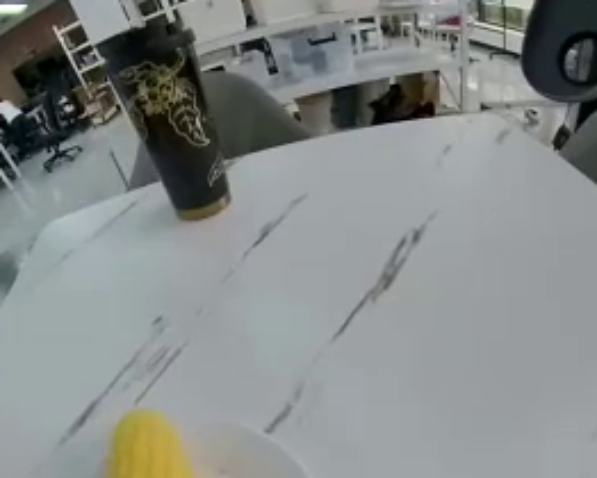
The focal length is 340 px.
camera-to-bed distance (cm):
no bed visible
